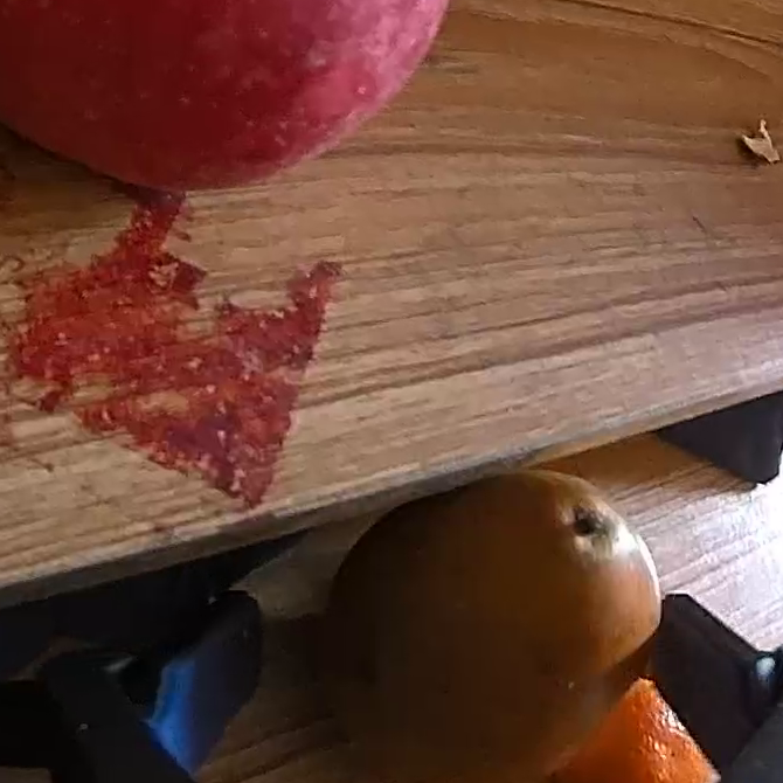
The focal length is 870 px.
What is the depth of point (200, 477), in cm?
10.3
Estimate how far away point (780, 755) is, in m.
0.074
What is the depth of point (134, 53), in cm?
8.4
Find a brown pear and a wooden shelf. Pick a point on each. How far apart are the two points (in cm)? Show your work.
Brown pear: at (491, 630), depth ≈ 11.6 cm
Wooden shelf: at (625, 198), depth ≈ 16.9 cm
Gap in the image plane ≈ 7.8 cm
Depth gap = 16.9 − 11.6 = 5.3 cm
Total distance = √(gap in the image plane² + depth gap²) = √(7.8² + 5.3²) = 9.4 cm
